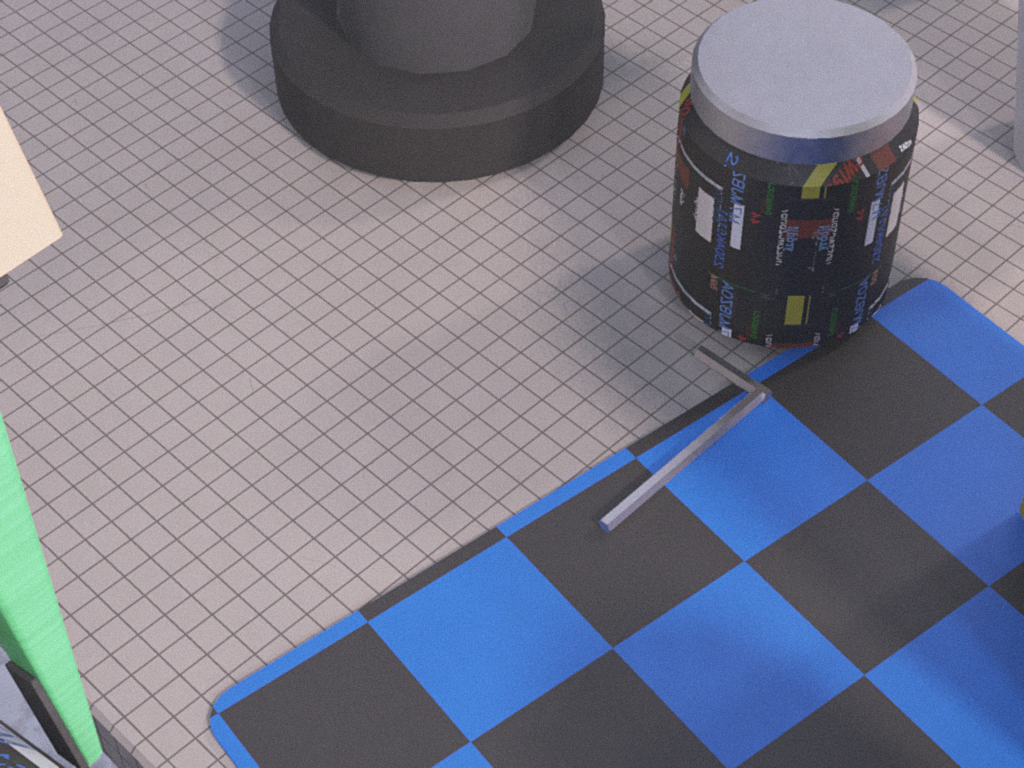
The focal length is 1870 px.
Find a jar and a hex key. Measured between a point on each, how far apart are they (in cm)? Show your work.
Jar: pixel (791, 171), depth ≈ 61.6 cm
Hex key: pixel (700, 442), depth ≈ 64.6 cm
Difference in the image plane ≈ 9.4 cm
Depth difference = 64.6 − 61.6 = 3.0 cm
Total distance = √(difference in the image plane² + depth difference²) = √(9.4² + 3.0²) = 9.9 cm
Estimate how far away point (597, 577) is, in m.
0.614
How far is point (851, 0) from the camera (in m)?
0.823
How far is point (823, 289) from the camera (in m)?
0.653
